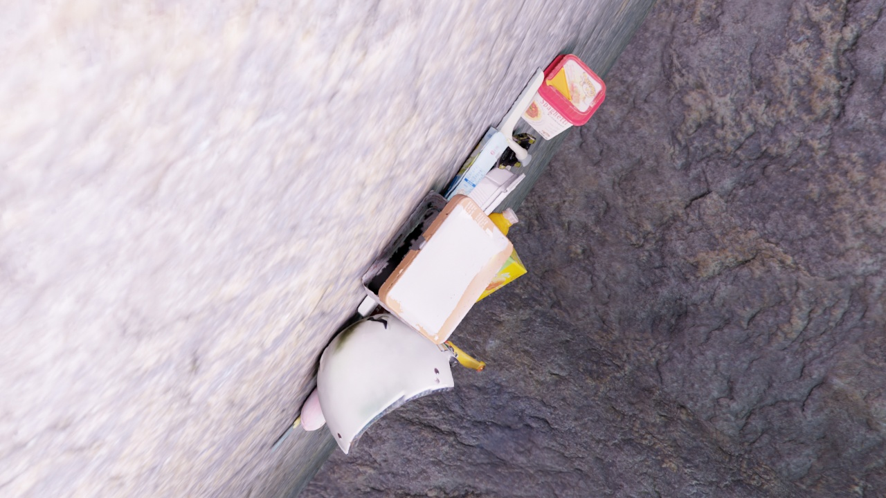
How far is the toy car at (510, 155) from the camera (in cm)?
126.9
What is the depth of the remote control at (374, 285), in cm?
102.3
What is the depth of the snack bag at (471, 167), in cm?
102.4
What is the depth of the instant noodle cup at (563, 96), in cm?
117.4
